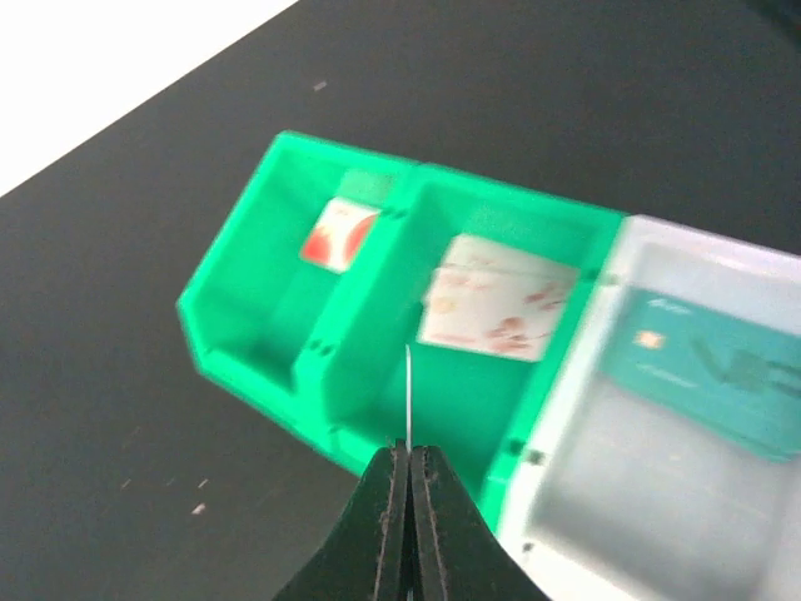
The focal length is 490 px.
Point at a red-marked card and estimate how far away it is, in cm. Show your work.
Pixel: (341, 231)
Edges: (320, 266), (354, 203)
Apparent size = √((354 - 320)² + (266 - 203)²) = 72 px
Actual size ≈ 5.6 cm
Distance from the camera = focal length · actual size / apparent size = 490 · 5.6 / 72 = 38.1 cm
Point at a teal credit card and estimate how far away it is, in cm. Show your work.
Pixel: (727, 369)
Edges: (696, 420), (734, 317)
Apparent size = √((734 - 696)² + (420 - 317)²) = 110 px
Actual size ≈ 5.9 cm
Distance from the camera = focal length · actual size / apparent size = 490 · 5.9 / 110 = 26.3 cm
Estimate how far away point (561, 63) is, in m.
0.376
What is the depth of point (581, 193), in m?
0.332
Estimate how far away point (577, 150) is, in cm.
34.4
